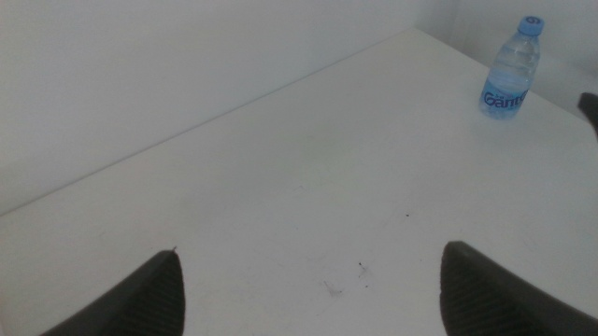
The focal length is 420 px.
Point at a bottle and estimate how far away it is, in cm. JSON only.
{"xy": [509, 79], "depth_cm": 64.5}
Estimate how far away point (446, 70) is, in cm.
77.2
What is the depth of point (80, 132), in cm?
59.3
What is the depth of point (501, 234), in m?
0.547
